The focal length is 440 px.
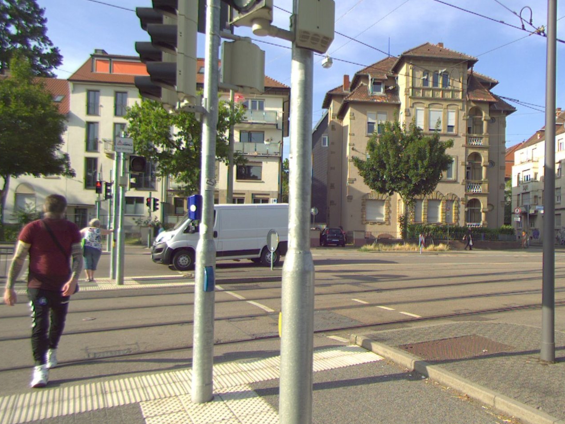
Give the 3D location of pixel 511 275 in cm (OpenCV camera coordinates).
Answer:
(697, 184, 1263)

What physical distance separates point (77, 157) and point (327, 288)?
3489 centimetres

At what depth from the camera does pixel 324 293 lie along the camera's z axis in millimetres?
9081

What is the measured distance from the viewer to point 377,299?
8.48m

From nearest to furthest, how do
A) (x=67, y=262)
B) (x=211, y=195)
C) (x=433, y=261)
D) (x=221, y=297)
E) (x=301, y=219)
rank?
(x=301, y=219), (x=211, y=195), (x=67, y=262), (x=221, y=297), (x=433, y=261)

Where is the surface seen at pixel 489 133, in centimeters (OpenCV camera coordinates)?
(1931, -707, 3923)

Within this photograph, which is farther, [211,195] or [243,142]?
[243,142]

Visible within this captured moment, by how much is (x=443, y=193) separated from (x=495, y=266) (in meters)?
22.8

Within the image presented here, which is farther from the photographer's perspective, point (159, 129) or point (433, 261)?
point (159, 129)

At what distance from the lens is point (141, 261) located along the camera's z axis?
53.7 feet

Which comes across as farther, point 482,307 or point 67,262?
point 482,307

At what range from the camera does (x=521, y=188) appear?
206ft

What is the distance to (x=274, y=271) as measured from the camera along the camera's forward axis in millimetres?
11750

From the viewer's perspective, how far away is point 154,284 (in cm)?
1025

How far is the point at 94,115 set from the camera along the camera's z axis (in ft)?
129

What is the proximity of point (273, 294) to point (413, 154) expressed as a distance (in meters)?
21.5

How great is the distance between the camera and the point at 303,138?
6.93 feet

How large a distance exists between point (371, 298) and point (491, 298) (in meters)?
2.47

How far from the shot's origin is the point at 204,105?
11.7 ft

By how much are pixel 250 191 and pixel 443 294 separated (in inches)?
1142

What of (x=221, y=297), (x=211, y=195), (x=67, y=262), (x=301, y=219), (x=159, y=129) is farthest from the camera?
(x=159, y=129)

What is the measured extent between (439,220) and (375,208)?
5.75 metres

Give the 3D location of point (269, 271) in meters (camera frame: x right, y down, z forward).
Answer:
(-0.32, 1.52, 11.79)
